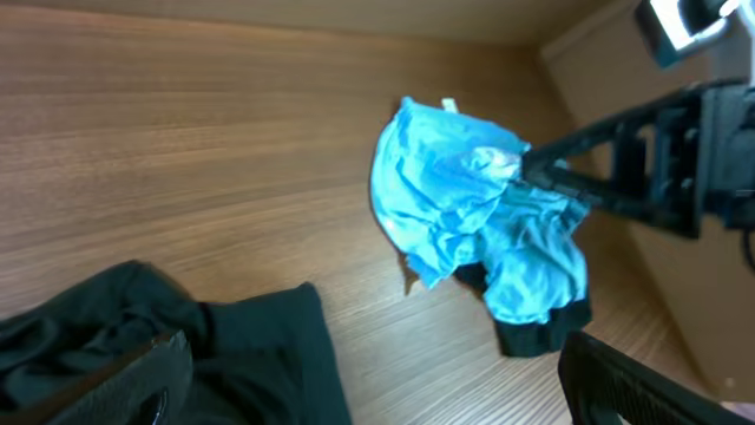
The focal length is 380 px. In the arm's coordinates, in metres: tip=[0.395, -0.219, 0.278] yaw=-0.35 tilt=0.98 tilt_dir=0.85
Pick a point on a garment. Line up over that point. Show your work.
Garment: pixel (463, 216)
Where the gripper would land: (213, 373)
Error right in the picture ≈ 0.263 m
Error up in the picture ≈ 0.194 m
Picture right, in the arm's axes = (cos(yaw), sin(yaw)) = (cos(-0.35), sin(-0.35)) = (0.939, -0.343)
Picture up, in the arm's axes = (-sin(yaw), cos(yaw)) = (0.343, 0.939)
Move = error right × picture right + error up × picture up = 0.263 × (0.939, -0.343) + 0.194 × (0.343, 0.939) = (0.313, 0.092) m
Target = tip + move = (0.395, -0.219) + (0.313, 0.092) = (0.708, -0.127) m
Length of the move = √(0.313² + 0.092²) = 0.326 m
Lined up already (within 0.02 m)? 0.326 ≥ 0.02, so no
